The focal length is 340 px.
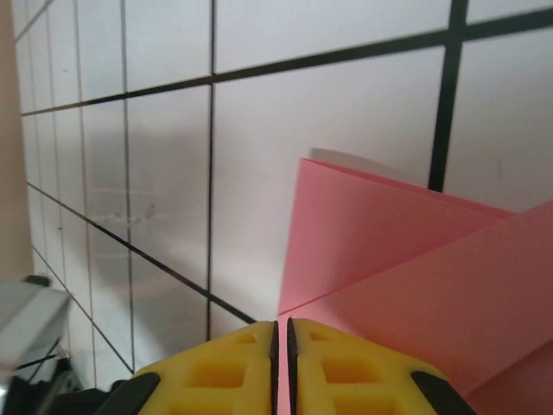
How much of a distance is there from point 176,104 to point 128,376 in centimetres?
21.7

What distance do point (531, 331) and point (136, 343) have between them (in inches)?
9.60

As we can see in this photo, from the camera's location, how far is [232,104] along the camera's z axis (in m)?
0.140

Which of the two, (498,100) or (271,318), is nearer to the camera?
(498,100)

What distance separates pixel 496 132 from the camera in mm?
74

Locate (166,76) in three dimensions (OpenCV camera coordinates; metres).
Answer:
(-0.057, -0.070, 0.177)

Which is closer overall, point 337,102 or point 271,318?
point 337,102

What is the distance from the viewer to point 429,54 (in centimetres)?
8.2

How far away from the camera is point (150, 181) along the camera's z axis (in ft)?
0.664

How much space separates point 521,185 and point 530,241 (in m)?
0.013

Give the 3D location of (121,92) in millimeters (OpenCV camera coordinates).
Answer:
(-102, -77, 222)

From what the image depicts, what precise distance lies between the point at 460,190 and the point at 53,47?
40.0 cm

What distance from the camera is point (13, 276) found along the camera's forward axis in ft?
1.826

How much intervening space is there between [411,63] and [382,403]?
0.077 metres

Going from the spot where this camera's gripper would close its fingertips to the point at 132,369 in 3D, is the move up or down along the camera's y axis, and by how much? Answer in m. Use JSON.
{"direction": "down", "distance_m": 0.086}

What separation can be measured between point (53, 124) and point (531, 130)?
42.4 cm

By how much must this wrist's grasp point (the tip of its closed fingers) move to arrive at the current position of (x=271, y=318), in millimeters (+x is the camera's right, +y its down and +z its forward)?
(-4, 8, 41)

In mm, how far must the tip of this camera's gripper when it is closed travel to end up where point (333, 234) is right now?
33

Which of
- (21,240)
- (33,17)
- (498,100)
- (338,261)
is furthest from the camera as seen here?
(21,240)

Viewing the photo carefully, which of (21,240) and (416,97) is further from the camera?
(21,240)

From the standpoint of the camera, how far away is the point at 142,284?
0.226 m

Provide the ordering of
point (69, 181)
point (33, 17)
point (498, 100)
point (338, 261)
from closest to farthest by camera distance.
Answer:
point (498, 100) < point (338, 261) < point (69, 181) < point (33, 17)

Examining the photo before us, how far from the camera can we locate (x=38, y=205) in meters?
0.472

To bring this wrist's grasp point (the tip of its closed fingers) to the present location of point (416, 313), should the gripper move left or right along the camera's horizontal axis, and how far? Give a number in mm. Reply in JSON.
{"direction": "right", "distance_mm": 32}

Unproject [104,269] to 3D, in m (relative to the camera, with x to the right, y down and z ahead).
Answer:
(-0.142, 0.048, 0.281)

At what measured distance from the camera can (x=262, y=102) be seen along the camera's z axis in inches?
4.99

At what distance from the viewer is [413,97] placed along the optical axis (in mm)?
86
